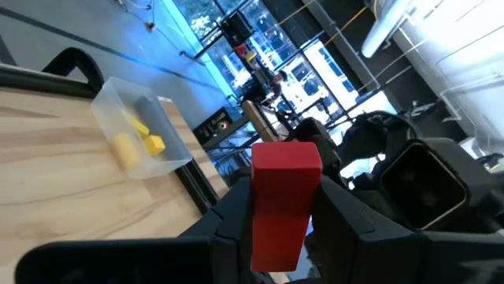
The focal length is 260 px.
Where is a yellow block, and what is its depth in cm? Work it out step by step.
Location: (127, 153)
Endpoints: (117, 134), (132, 166)
Size in the image = sqrt((132 - 117)**2 + (166 - 134)**2) = 35 px
Real size ~ 6.3 cm
Distance from the camera = focal length * real size / size in the image = 260 * 6.3 / 35 = 46.8 cm
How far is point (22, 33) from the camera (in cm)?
158.7
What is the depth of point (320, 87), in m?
4.24
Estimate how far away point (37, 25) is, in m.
1.73
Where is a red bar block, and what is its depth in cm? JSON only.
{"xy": [286, 162], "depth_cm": 9.2}
